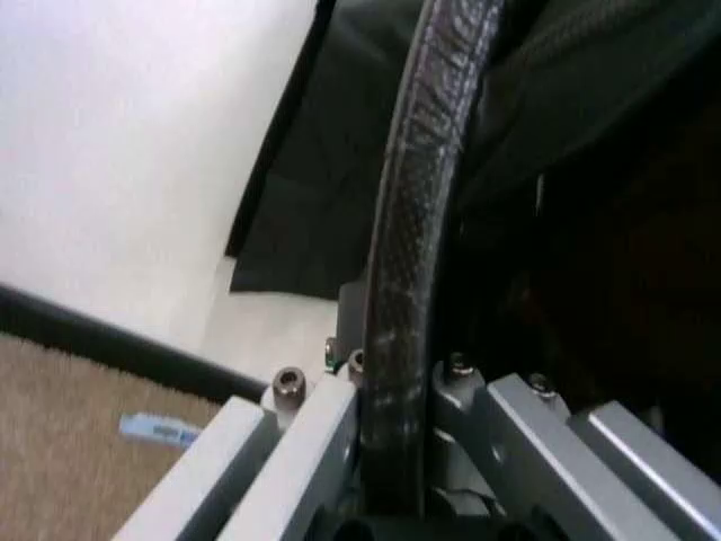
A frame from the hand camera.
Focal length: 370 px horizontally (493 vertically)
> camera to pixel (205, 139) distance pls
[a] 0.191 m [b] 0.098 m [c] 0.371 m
[c] 0.371 m
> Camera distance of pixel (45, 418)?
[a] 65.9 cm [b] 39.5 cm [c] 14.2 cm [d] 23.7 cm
[b] 39.5 cm
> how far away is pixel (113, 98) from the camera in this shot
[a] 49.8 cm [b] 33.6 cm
[b] 33.6 cm
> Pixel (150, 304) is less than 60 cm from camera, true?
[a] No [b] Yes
[b] Yes
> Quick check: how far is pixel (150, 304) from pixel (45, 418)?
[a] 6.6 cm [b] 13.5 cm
[b] 13.5 cm
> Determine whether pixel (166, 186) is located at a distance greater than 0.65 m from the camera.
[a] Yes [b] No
[b] No
